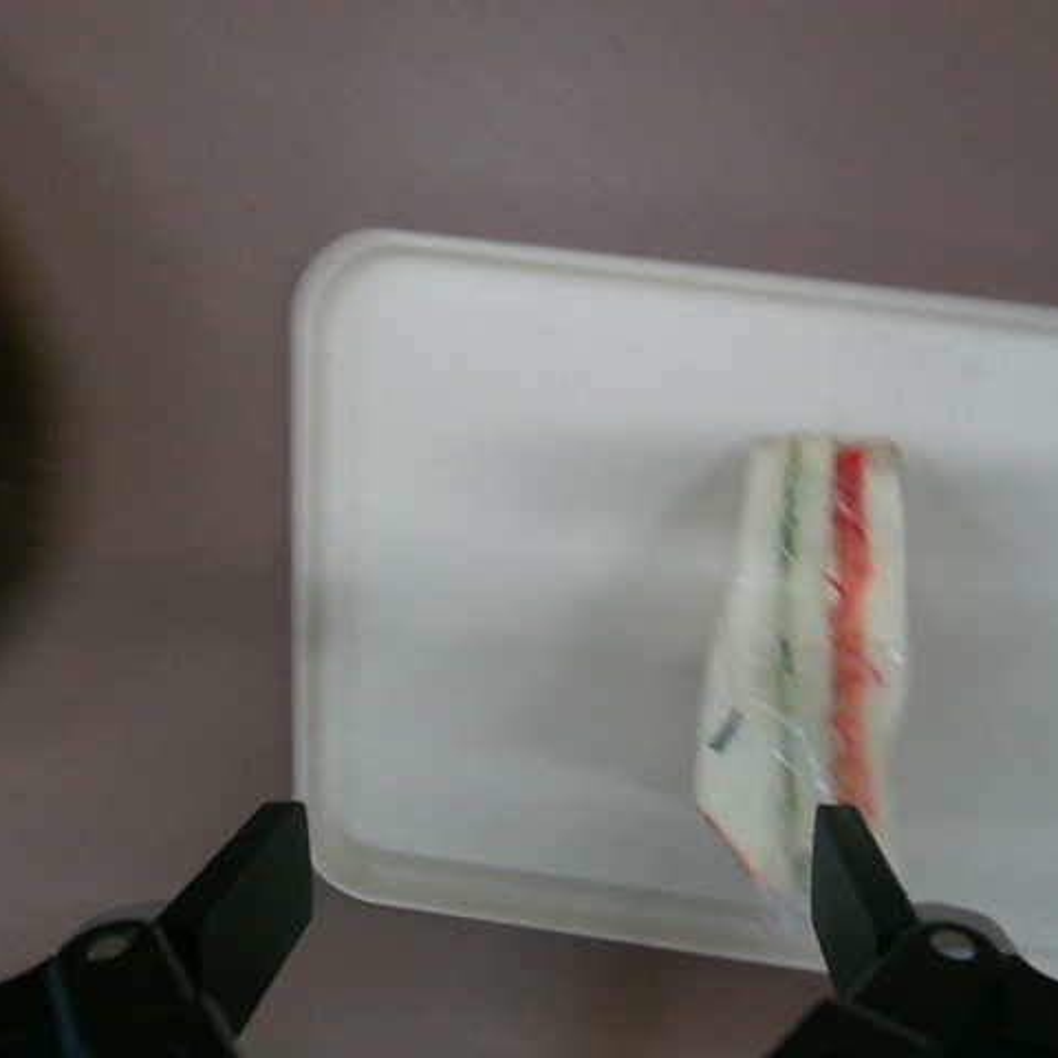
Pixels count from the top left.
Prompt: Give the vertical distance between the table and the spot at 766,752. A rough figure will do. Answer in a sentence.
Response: It's 67 mm up.

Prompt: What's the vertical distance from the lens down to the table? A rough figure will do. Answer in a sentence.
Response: It's 301 mm up.

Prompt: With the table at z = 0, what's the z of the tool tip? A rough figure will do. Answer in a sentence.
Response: I'd estimate 161 mm.

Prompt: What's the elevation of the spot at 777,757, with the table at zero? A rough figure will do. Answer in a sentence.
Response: It's 68 mm up.

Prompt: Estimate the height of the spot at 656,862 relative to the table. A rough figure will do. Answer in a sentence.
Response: Its height is 0 mm.

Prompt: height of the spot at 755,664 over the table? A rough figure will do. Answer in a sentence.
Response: Its height is 63 mm.

